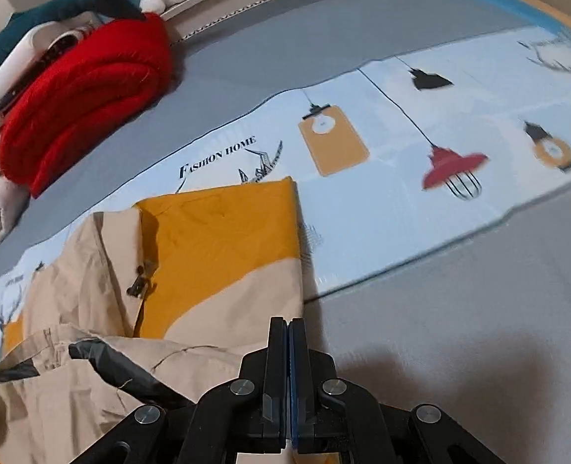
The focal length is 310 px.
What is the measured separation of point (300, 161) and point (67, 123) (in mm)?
650

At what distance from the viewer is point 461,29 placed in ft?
1.293

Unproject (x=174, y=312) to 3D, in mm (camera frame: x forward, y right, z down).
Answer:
(261, -102, 73)

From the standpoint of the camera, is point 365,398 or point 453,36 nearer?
point 365,398

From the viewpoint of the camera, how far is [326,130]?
1.158 feet

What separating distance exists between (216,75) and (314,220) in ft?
1.540

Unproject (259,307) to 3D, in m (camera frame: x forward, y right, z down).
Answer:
(0.242, -0.021, 0.061)

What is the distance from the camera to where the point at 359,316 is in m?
0.224

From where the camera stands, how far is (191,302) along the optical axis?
260 millimetres

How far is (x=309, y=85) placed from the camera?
42.5 cm

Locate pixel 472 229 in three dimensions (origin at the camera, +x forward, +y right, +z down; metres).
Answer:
(0.223, 0.157, -0.004)

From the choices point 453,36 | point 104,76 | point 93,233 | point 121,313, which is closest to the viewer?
point 121,313

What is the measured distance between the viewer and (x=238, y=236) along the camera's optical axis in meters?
0.286

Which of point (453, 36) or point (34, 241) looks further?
point (34, 241)

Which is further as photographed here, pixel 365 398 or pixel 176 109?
pixel 176 109

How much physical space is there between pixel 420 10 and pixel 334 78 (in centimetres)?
32.9

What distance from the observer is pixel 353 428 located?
2.35 inches

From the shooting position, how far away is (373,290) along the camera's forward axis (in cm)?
23.1

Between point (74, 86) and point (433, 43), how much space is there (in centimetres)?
72.6

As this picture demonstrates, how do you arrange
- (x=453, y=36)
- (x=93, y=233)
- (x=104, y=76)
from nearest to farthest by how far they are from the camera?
(x=93, y=233) → (x=453, y=36) → (x=104, y=76)

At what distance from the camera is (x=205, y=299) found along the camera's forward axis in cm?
25.8

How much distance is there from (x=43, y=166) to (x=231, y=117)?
0.613 meters

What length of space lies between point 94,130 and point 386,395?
80.9 centimetres
